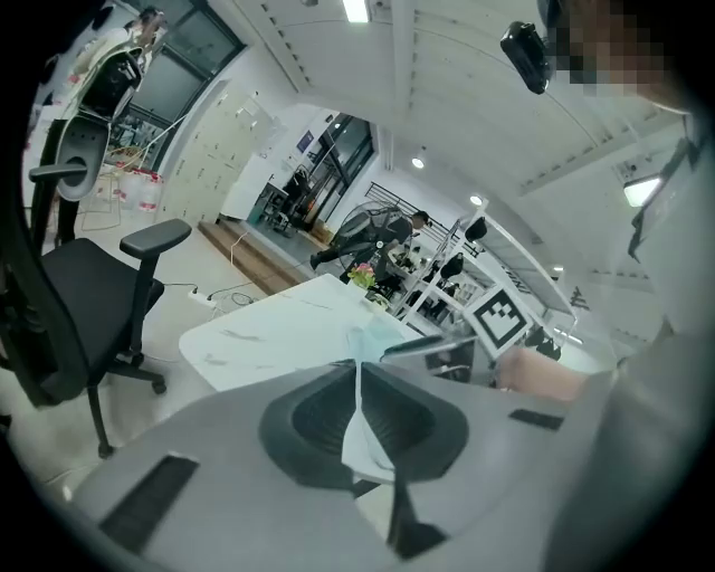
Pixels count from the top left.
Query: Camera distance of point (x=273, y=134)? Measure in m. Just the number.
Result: 1.87
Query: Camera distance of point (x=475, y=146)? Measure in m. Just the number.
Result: 1.58
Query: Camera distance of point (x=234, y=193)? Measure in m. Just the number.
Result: 2.00
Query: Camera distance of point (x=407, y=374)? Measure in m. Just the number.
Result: 0.08
